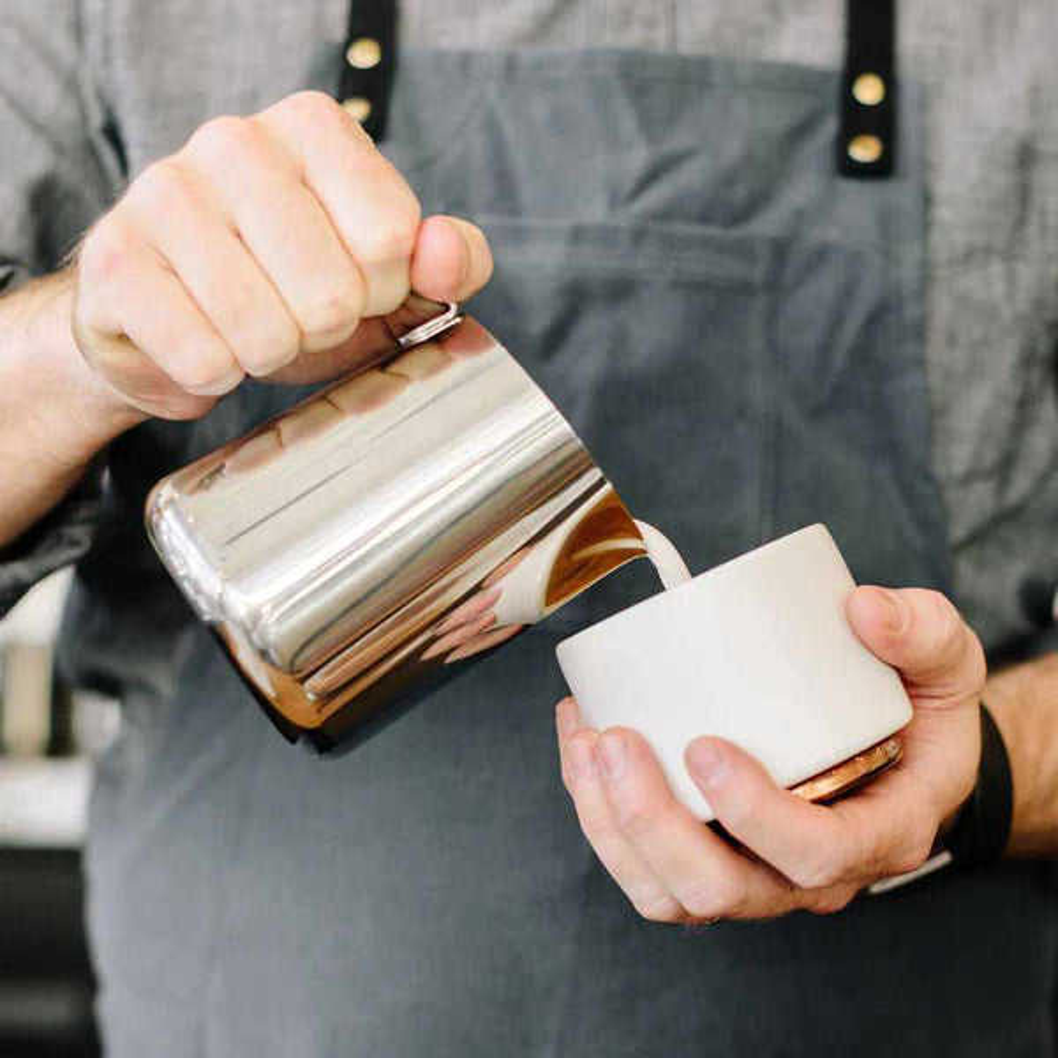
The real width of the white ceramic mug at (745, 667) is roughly 10 cm.
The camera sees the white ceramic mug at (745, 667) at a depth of 51 cm.
